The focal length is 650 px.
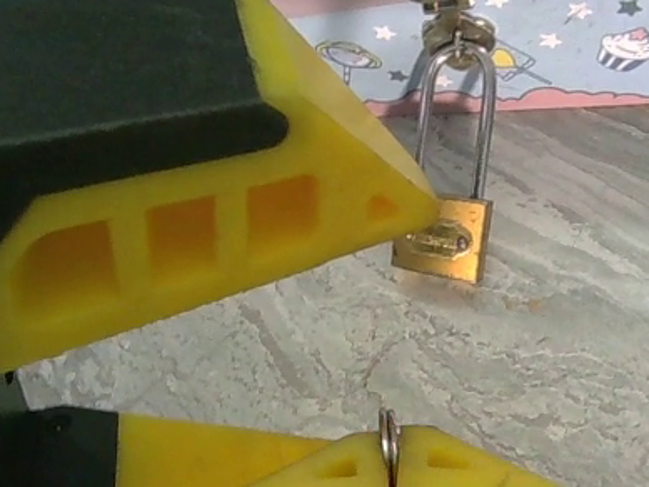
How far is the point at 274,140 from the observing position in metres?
0.069

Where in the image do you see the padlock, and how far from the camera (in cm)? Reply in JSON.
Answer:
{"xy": [444, 240], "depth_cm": 20.0}

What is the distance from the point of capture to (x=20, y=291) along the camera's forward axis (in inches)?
2.50

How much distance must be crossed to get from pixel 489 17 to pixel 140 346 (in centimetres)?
17.1

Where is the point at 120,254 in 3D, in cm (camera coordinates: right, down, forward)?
(-2.1, 0.1, 6.9)

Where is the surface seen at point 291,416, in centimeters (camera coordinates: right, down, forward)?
(-1.0, 5.6, 21.6)

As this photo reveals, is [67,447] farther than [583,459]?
No

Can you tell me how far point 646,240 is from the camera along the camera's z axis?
19.0cm

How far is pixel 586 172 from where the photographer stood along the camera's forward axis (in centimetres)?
20.8

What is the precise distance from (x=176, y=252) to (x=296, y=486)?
0.030 metres

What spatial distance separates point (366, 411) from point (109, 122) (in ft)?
0.533

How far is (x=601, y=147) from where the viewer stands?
20.9 centimetres

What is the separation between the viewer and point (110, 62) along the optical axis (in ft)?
0.225

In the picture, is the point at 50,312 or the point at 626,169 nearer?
the point at 50,312

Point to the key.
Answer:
(387,424)

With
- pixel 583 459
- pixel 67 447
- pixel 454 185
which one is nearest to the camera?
pixel 67 447

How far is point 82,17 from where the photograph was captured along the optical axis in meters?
0.077

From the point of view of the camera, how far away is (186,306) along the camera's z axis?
0.076 metres
